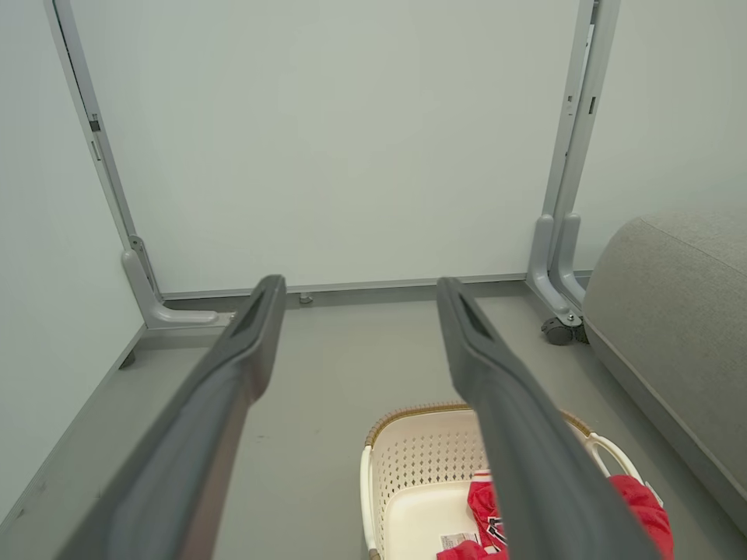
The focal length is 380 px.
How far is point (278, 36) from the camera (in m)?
0.700
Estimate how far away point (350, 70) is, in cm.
73.5
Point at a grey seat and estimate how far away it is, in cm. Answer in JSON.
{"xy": [707, 334], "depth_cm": 47.5}
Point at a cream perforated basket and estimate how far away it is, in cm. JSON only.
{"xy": [412, 459], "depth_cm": 54.1}
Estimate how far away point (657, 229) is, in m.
0.598
